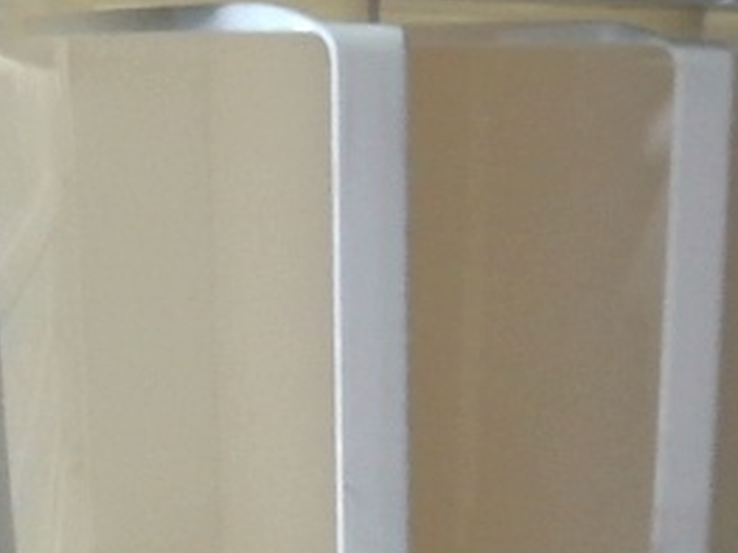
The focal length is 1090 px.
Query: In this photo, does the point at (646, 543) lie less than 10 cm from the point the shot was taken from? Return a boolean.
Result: false
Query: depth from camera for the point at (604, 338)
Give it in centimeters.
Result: 21.5 cm
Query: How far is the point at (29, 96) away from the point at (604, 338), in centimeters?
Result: 12.7 cm
